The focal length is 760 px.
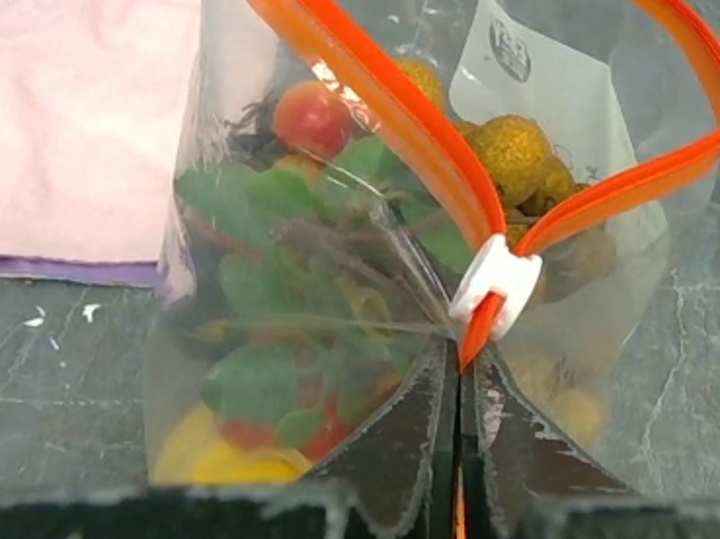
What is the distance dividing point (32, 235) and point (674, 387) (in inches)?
13.26

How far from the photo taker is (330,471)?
0.278ft

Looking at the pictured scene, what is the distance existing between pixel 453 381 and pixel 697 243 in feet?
1.207

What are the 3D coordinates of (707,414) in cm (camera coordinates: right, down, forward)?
(17.1, 7.2, 35.8)

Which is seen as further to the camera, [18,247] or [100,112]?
[100,112]

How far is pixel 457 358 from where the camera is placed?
12.7cm

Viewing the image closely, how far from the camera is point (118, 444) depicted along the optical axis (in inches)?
13.82

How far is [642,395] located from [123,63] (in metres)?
0.373

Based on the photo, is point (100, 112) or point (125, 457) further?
point (100, 112)

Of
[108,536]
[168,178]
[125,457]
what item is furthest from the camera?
[168,178]

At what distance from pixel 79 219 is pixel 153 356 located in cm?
10.6

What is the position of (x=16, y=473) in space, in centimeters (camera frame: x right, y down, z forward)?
(-14.2, 8.5, 34.3)

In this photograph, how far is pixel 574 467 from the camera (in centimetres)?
8.1

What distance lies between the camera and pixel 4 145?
446 mm

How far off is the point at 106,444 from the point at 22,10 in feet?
1.003

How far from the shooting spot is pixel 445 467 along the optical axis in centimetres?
8.5

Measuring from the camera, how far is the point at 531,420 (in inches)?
3.80

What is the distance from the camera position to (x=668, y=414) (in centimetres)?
35.8

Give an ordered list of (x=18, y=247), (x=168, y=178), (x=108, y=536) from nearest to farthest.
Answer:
(x=108, y=536), (x=18, y=247), (x=168, y=178)

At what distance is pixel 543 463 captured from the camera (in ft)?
0.270

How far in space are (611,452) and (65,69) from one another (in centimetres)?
38.7

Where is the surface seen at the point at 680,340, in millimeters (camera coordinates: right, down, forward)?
(169, 38, 387)
